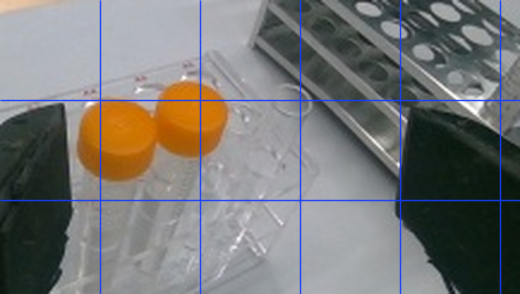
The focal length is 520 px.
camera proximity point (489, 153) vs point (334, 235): point (489, 153)
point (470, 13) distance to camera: 34.4 centimetres
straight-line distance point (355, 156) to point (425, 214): 23.7 centimetres
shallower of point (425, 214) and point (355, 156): point (425, 214)
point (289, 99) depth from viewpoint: 35.2 centimetres
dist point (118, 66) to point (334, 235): 16.9 centimetres
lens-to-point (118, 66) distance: 32.7 centimetres
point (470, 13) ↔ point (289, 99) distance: 12.3 centimetres
